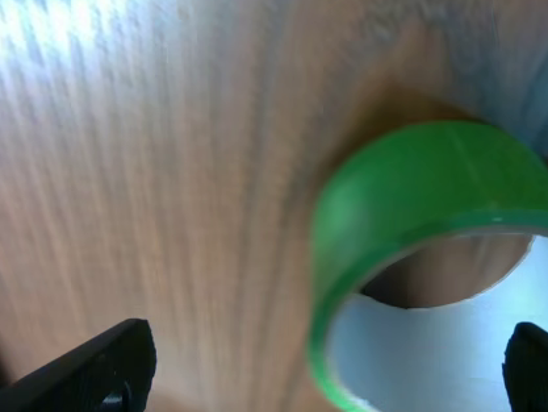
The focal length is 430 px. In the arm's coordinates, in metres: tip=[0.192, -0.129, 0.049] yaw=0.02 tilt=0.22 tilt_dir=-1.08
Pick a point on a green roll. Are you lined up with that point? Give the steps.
Green roll: at (455, 194)
Going straight down, the gripper lands at: (315, 279)
Offset right in the picture ~ 0.036 m
Offset up in the picture ~ 0.019 m
Picture right, in the arm's axes = (cos(yaw), sin(yaw)) = (cos(0.02), sin(0.02)) = (1.000, 0.020)
Picture up, in the arm's axes = (-sin(yaw), cos(yaw)) = (-0.020, 1.000)
Move = offset right * picture right + offset up * picture up = 0.036 * (1.000, 0.020) + 0.019 * (-0.020, 1.000) = (0.036, 0.020) m
New position = tip + move = (0.192, -0.129) + (0.036, 0.020) = (0.228, -0.109) m
Length of the move = sqrt(0.036**2 + 0.020**2) = 0.041 m
Lined up (within 0.02 m)? 0.041 >= 0.02, so no
